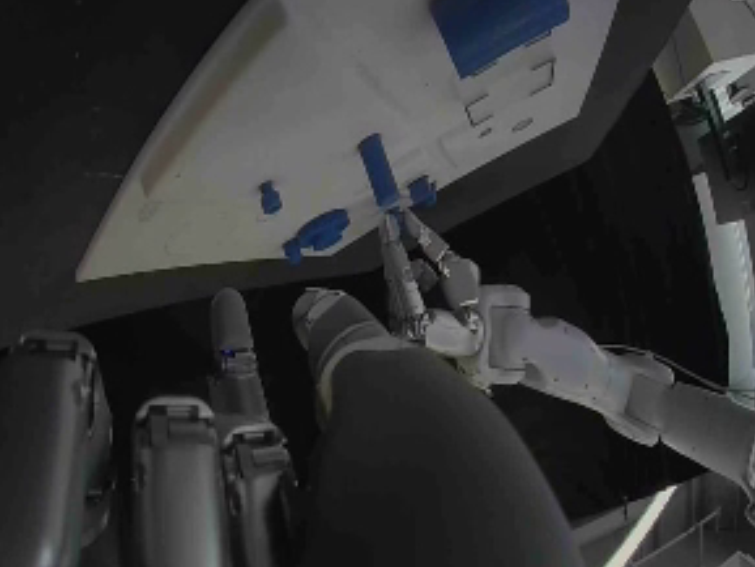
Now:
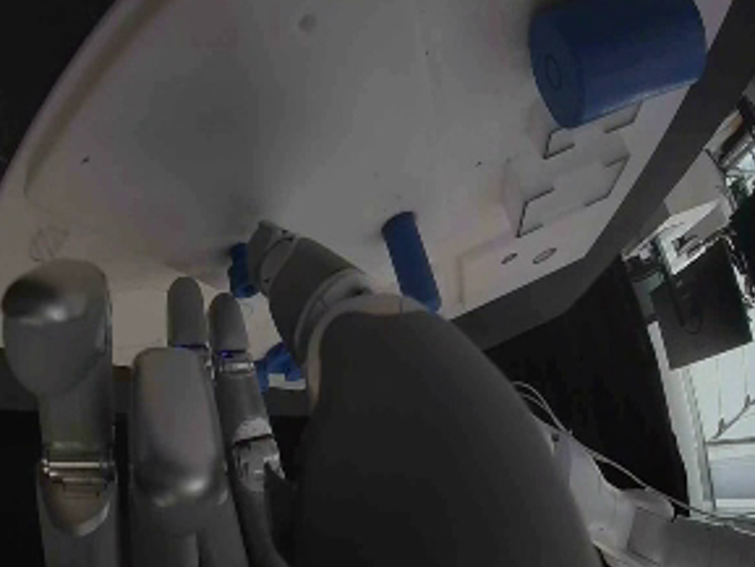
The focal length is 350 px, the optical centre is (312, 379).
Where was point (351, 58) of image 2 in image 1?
[306, 89]
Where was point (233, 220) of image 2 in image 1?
[259, 172]
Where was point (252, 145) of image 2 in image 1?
[262, 140]
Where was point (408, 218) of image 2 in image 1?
[375, 138]
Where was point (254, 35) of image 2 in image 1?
[253, 103]
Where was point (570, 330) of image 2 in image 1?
[609, 175]
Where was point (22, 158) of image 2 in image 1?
[133, 173]
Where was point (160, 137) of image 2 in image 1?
[214, 153]
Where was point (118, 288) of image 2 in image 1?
[191, 219]
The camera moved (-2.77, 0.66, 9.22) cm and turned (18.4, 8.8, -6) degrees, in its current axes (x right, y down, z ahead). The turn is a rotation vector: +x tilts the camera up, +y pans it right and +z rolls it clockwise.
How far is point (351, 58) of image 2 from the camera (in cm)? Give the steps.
In image 1: (306, 89)
Lens distortion: too large to triangulate
Depth by eye ~ 7.5 cm
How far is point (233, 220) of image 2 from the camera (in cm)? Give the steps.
In image 1: (259, 172)
Lens distortion: too large to triangulate
Depth by eye ~ 11.7 cm
